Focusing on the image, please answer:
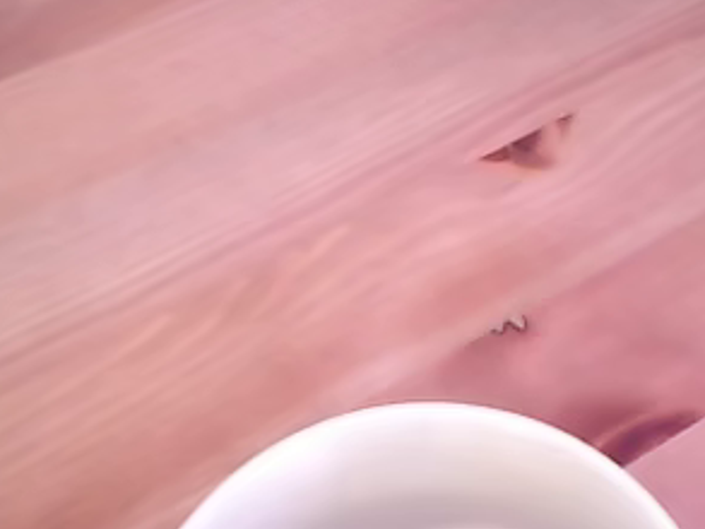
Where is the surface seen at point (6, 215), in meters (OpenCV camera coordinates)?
(-0.088, -0.012, 0.288)

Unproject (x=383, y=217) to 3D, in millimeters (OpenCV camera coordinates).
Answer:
(8, -12, 282)

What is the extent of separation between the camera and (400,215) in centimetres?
28.3

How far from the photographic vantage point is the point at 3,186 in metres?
0.294

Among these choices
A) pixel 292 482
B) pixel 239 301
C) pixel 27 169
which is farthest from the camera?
pixel 27 169

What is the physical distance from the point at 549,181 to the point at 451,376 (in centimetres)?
6.5

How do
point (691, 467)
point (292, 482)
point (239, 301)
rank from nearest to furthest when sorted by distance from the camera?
point (292, 482) → point (691, 467) → point (239, 301)

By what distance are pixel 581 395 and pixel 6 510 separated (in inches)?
5.17

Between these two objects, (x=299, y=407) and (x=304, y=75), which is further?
(x=304, y=75)

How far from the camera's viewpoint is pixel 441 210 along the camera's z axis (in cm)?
28.3

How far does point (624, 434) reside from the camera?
0.244 meters

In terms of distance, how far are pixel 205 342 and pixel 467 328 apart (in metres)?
0.063

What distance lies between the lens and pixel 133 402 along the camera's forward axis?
25.5cm

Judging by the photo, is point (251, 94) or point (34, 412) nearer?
point (34, 412)

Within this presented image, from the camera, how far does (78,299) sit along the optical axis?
0.893ft

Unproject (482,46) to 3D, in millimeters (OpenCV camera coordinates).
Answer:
(38, -62, 316)

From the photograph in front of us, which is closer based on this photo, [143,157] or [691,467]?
[691,467]

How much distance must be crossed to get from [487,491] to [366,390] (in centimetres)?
10.9

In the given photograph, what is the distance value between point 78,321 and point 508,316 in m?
0.104

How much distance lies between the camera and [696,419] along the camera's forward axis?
24.5cm

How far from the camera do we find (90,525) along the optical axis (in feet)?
0.780

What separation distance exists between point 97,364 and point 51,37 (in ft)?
0.366

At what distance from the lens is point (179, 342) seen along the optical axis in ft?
0.865
